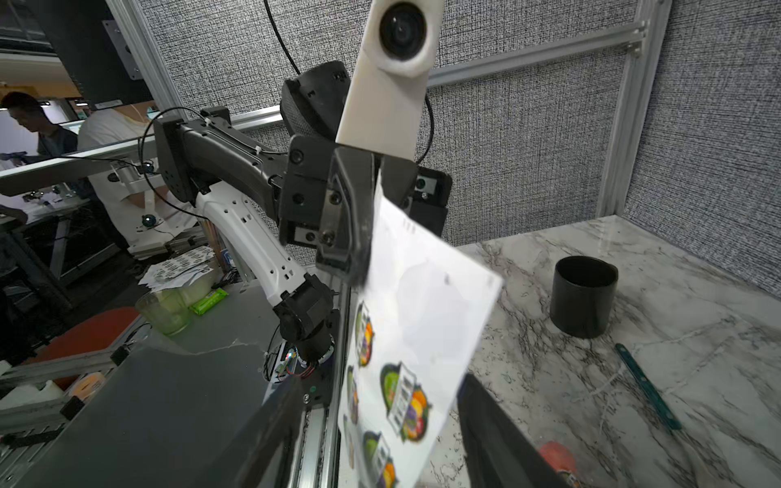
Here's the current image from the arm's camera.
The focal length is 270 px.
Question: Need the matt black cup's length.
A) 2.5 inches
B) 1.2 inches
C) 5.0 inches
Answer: C

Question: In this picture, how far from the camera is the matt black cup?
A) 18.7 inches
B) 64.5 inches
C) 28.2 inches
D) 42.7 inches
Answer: A

